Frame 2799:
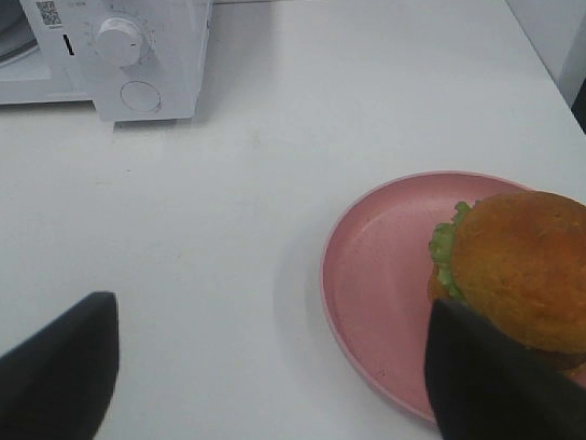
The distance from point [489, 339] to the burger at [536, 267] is twenty-two centimetres.
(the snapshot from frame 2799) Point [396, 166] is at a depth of forty-eight centimetres.
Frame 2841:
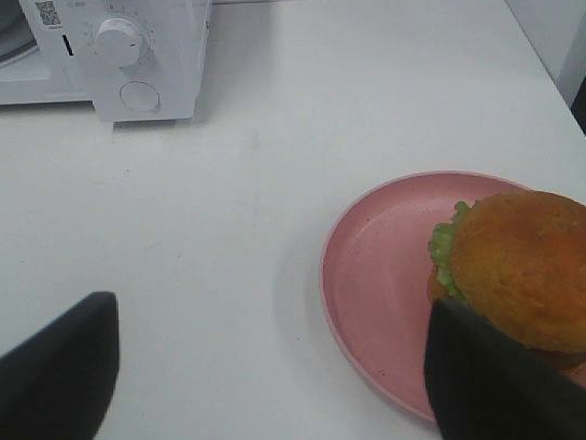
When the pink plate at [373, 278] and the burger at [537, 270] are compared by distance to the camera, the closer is the burger.
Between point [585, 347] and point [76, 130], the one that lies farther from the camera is point [76, 130].
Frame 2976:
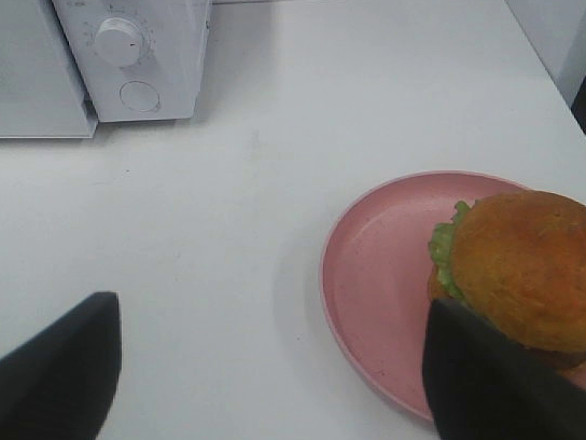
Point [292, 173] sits forty-eight centimetres from the camera.
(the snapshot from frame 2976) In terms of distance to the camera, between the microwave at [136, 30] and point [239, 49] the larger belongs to point [239, 49].
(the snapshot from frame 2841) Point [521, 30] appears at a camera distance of sixty-one centimetres.
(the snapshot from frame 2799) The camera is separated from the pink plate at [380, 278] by forty centimetres.
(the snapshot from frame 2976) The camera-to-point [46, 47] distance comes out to forty-four centimetres.
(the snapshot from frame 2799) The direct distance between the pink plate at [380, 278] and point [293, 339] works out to eight centimetres.
